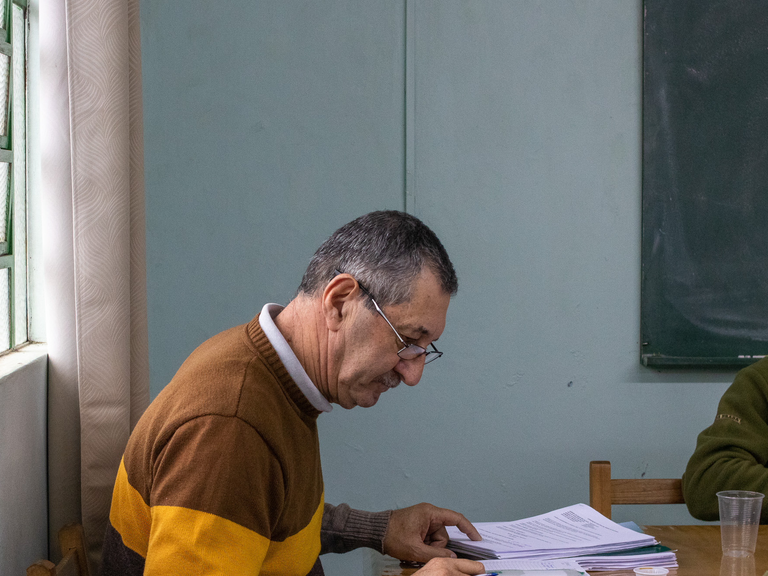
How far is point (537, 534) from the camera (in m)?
1.616
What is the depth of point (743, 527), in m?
1.520
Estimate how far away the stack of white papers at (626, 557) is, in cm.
154.1
